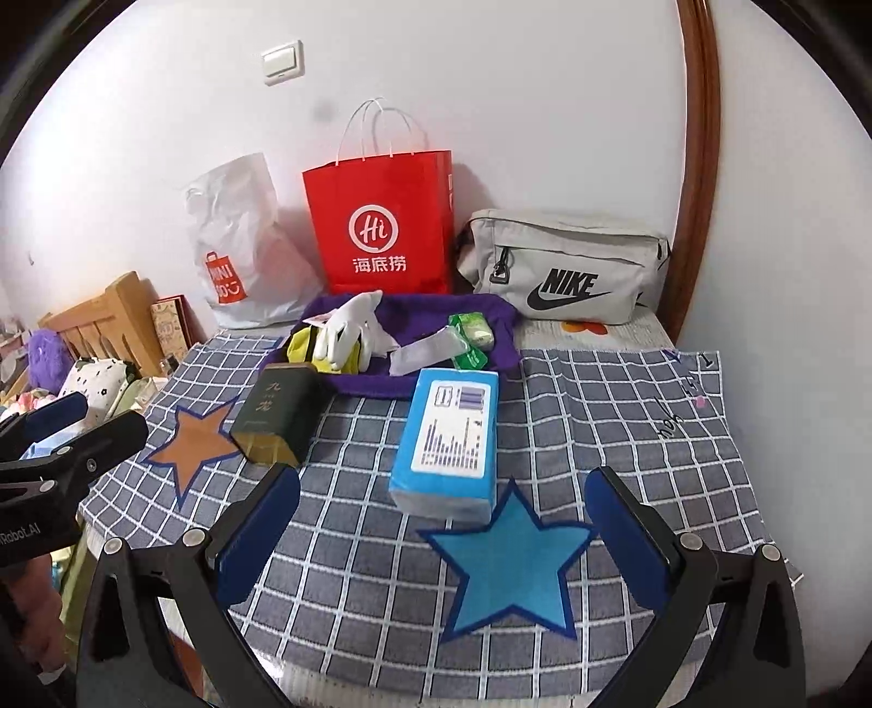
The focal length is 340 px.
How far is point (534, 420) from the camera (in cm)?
38.6
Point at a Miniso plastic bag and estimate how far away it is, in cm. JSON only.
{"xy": [239, 245], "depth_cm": 44.9}
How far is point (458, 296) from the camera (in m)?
0.55
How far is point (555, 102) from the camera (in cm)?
42.8
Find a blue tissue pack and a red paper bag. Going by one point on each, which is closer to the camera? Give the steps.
Blue tissue pack: pixel (447, 441), depth ~ 30.4 cm
Red paper bag: pixel (384, 229), depth ~ 50.4 cm
Comparison: 30.4 < 50.4
Closer: blue tissue pack
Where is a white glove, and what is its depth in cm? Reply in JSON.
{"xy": [349, 322], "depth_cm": 43.6}
